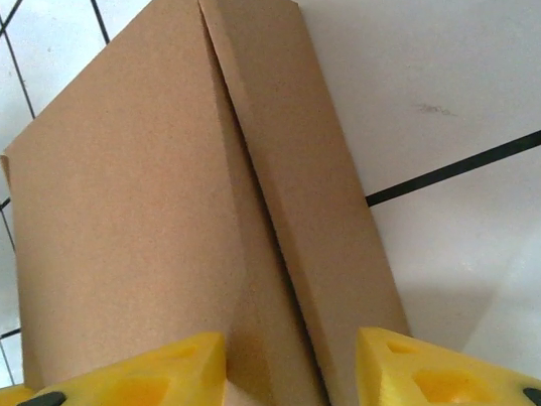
Not the pixel distance, the real one: how far is the surface at (x=260, y=188) from the surface at (x=191, y=23) (millimeters)?
49 mm
Checking: how far is the surface at (x=9, y=98) from my camera right now (millimeters)?
292 mm
From the viewpoint of this shot, is the surface at (x=290, y=367) under 190 mm away? Reply YES or NO.
YES
Please report the distance between the lens and the surface at (x=186, y=55). I need it in millimeters.
109 mm
What is the Euclidean distance between the surface at (x=427, y=65) and the surface at (x=75, y=130) (millimeters)?
124 mm
Looking at this photo, what's the depth of the surface at (x=260, y=188) (millimeters)?
104 mm
